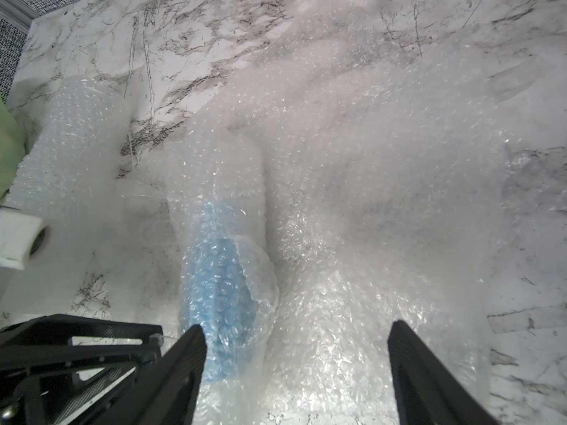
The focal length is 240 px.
Tell me which of the surface at (405,151) and the surface at (226,120) sits nearer to the lens.
[A] the surface at (226,120) [B] the surface at (405,151)
B
How far is the surface at (525,297) from where the picture was taken?
[A] 171 millimetres [B] 621 millimetres [C] 326 millimetres [D] 1183 millimetres
A
Say the depth of the surface at (396,294).
[A] 289 millimetres [B] 605 millimetres [C] 418 millimetres [D] 199 millimetres
D
Which one is less deep in the scene, the surface at (385,339) or the surface at (181,67)?
[A] the surface at (385,339) [B] the surface at (181,67)
A
what depth is the surface at (68,87) at
[A] 304 millimetres [B] 494 millimetres
A
How much is the distance from the surface at (525,297) to the surface at (226,120)?
[A] 148 millimetres [B] 324 millimetres
B
